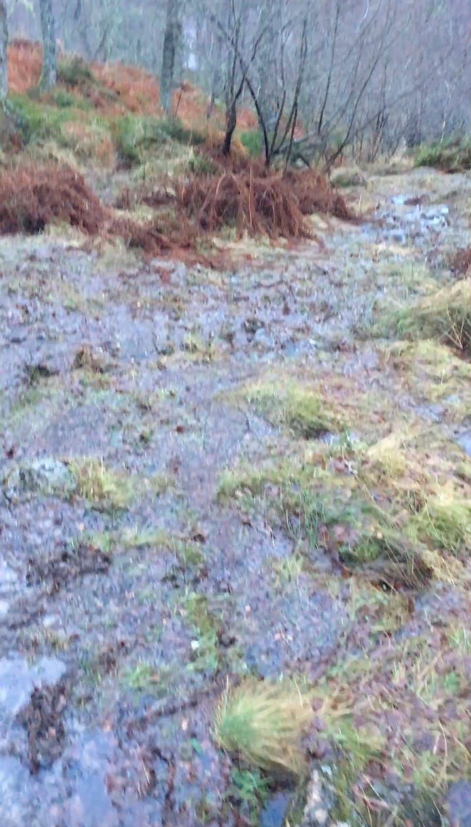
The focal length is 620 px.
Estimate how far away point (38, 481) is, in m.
3.30
